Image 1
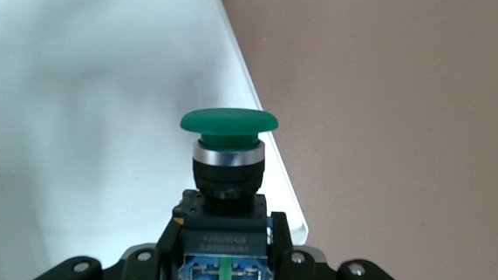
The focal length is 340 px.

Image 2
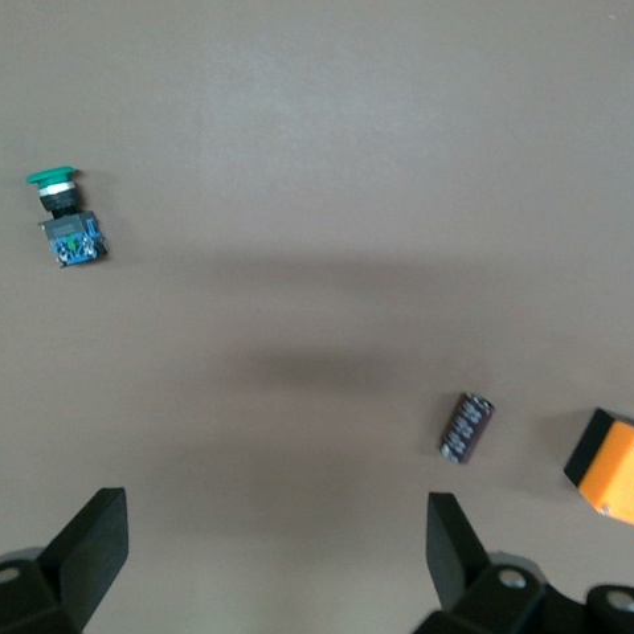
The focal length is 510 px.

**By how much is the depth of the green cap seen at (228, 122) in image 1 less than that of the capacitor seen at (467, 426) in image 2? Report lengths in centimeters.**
34.1 centimetres

